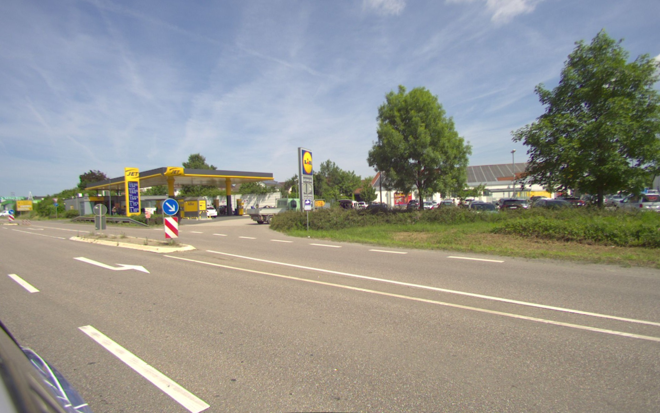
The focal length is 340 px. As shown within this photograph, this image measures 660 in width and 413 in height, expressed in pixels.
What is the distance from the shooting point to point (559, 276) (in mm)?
7008

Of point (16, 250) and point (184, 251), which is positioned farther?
point (16, 250)

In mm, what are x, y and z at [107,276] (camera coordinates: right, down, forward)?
(-5057, 1620, 7987)

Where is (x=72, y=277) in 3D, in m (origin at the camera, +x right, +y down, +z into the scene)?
(-5.93, 1.65, 8.06)

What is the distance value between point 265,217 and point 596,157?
22.9 meters

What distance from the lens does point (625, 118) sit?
15.6 meters

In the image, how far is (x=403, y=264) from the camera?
353 inches

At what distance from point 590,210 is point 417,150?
8.55 meters

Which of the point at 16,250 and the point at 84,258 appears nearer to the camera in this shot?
the point at 84,258

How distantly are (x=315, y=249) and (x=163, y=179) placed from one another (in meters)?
33.7

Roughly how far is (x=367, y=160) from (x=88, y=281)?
16.2m

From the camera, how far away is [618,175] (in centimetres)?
1604

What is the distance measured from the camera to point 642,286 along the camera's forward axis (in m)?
6.00

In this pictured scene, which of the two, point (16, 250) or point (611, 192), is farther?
point (611, 192)

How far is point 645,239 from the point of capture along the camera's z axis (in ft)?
36.8

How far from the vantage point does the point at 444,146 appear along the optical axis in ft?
59.8

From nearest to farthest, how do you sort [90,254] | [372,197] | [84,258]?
[84,258] < [90,254] < [372,197]

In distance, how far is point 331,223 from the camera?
19961 millimetres

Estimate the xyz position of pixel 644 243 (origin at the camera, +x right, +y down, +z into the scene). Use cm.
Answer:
(1042, 121, 1118)

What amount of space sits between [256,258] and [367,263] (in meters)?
3.50

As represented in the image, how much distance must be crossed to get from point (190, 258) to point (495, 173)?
7491cm

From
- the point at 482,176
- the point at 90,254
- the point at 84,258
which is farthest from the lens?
the point at 482,176

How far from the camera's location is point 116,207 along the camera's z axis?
58.9 meters
